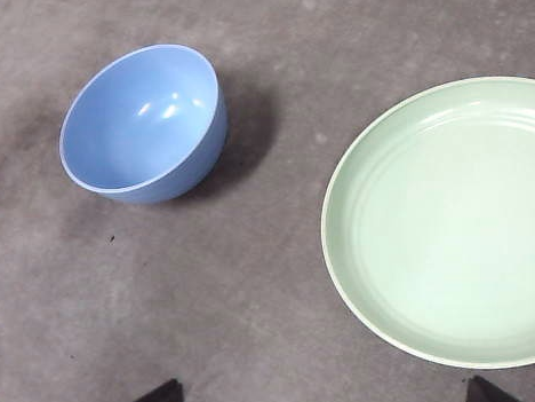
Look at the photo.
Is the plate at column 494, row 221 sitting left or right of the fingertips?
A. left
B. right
B
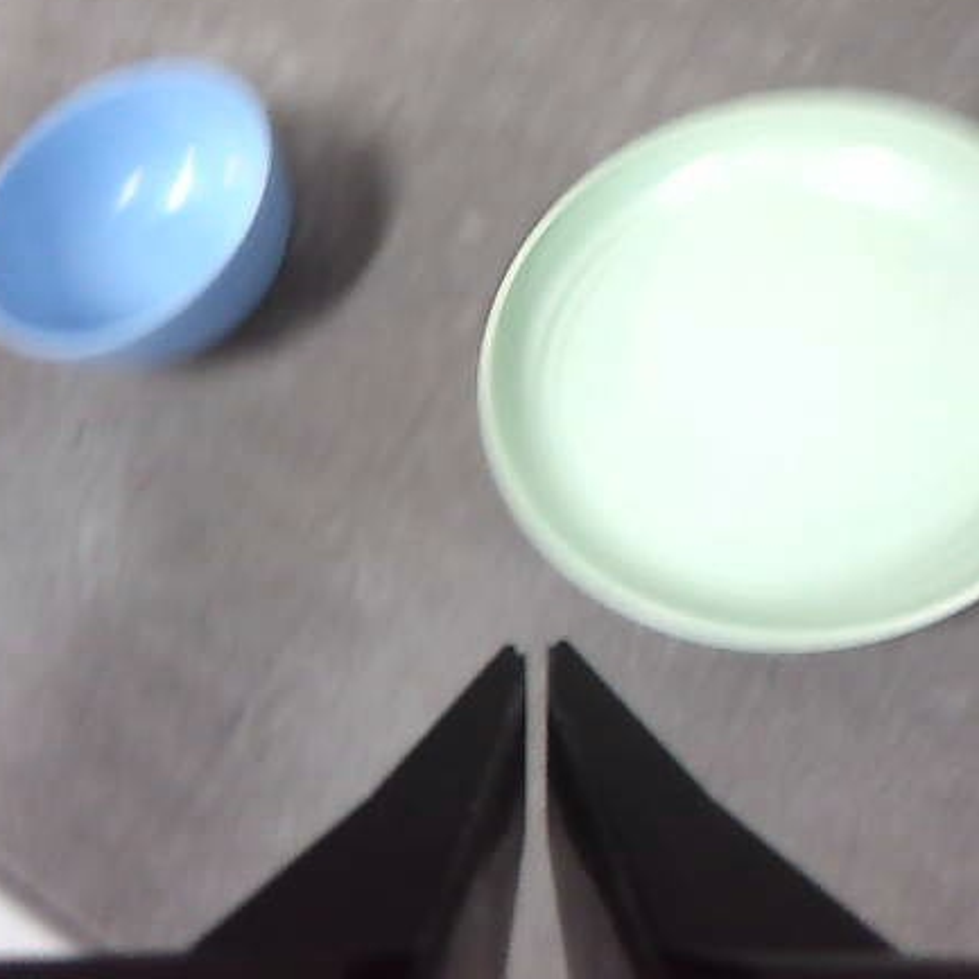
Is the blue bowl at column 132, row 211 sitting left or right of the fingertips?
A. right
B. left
B
